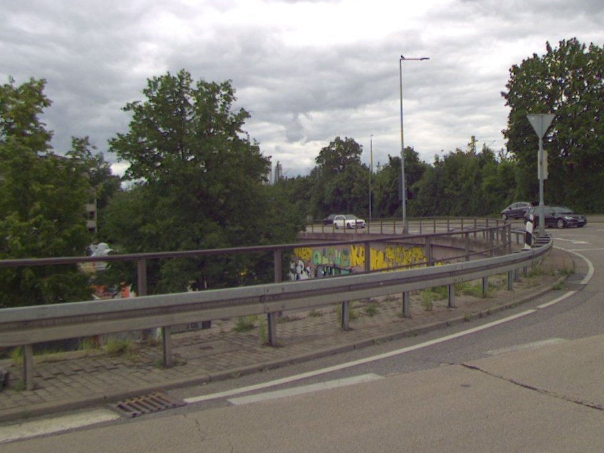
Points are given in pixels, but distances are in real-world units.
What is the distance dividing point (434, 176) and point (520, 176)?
15.0 m

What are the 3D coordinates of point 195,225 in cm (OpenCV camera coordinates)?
(-440, -3, 2696)

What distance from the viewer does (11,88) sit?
26.9 m

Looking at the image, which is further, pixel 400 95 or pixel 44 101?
pixel 400 95

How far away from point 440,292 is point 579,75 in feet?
171

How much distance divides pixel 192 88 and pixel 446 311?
2394cm

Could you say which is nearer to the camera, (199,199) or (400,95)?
(199,199)

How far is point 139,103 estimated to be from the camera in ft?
96.1

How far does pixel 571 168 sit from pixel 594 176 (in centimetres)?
354

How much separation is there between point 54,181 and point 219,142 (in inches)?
271

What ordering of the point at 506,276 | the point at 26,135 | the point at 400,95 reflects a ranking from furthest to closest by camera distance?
the point at 400,95 > the point at 26,135 > the point at 506,276

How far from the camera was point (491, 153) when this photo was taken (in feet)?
243

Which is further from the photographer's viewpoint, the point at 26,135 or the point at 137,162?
the point at 137,162

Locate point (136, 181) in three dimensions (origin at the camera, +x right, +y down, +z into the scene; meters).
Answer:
(-7.93, -2.07, 31.46)

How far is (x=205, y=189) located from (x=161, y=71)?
5.32m

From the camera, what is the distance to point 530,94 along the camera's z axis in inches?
2298

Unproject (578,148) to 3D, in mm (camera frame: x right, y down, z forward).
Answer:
(24117, -6564, 54411)

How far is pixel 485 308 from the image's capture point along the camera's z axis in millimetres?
9710

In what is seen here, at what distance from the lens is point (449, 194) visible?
7621cm

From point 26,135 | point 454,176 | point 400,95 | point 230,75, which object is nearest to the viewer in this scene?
point 26,135

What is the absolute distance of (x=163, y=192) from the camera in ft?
101

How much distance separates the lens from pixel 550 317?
900 centimetres

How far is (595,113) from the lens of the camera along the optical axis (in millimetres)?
57186
